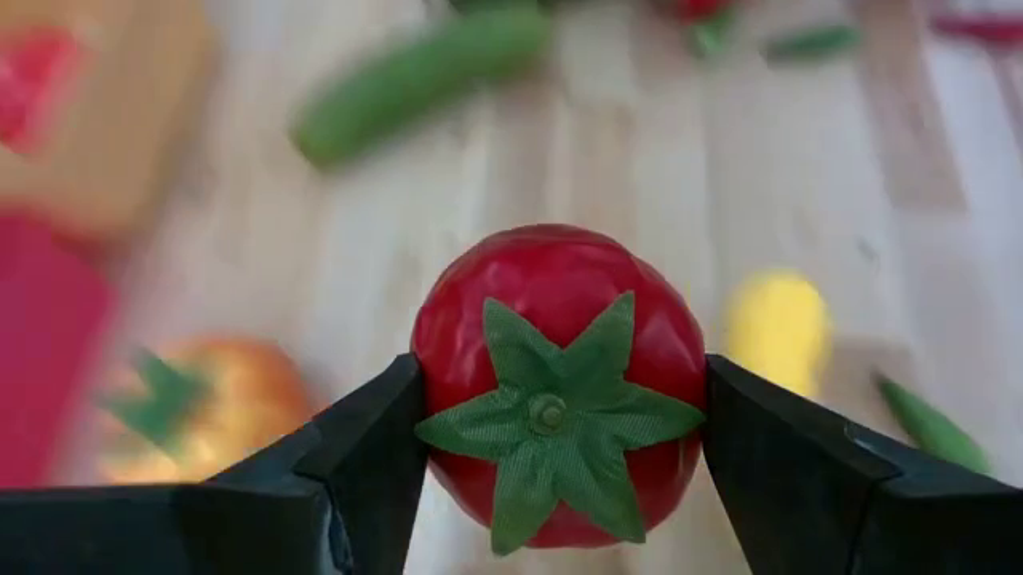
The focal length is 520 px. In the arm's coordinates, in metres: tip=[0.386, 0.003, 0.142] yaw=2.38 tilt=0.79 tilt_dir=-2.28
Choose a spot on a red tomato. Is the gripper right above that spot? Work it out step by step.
Red tomato: pixel (557, 376)
Going straight down, the gripper lands at: (564, 383)
Error right in the image ≈ -0.002 m
Error up in the image ≈ -0.005 m
Image right, in the arm's axes = (cos(yaw), sin(yaw)) = (cos(2.38), sin(2.38)) = (-0.724, 0.690)
Image up, in the arm's axes = (-sin(yaw), cos(yaw)) = (-0.690, -0.724)
Move = error right × image right + error up × image up = -0.002 × (-0.724, 0.690) + (-0.005) × (-0.690, -0.724) = (0.005, 0.002) m
Target = tip + move = (0.386, 0.003) + (0.005, 0.002) = (0.391, 0.005) m
Distance to move = √(0.005² + 0.002²) = 0.005 m
Lined up (within 0.02 m)? 0.005 < 0.02, so yes
